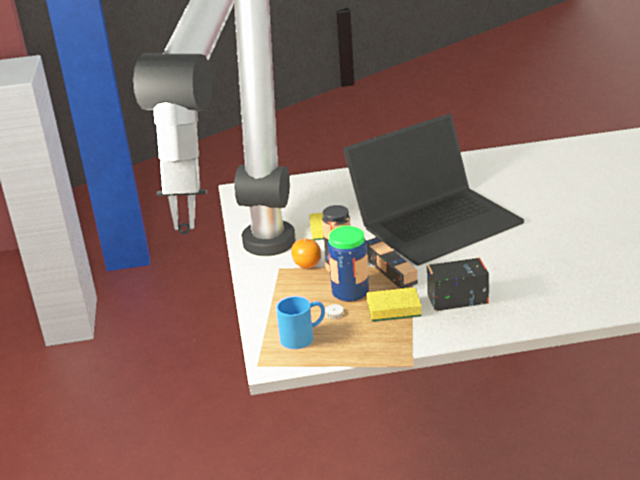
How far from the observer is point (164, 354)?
3.229 m

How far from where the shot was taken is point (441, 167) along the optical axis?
7.752 ft

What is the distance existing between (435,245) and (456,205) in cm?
20.2

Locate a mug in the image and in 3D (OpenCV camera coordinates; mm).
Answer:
(297, 321), at (-45, 162, 1843)

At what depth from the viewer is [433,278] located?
1927 mm

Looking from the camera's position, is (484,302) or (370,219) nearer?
(484,302)

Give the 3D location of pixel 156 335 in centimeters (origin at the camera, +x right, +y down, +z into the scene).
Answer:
(-58.9, 34.4, 333.1)

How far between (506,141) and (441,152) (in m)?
2.264

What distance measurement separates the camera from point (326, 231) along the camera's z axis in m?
2.056

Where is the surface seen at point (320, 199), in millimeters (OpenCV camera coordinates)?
(1, -107, 2433)

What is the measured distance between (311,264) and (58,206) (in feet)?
4.195

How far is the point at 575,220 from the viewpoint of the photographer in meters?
2.243

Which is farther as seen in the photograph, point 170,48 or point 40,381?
point 40,381

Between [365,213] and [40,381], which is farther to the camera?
[40,381]

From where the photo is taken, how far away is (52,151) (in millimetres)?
3048

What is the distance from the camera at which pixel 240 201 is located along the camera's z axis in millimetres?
2155

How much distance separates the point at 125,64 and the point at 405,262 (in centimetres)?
271.5

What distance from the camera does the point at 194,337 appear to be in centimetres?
330.3
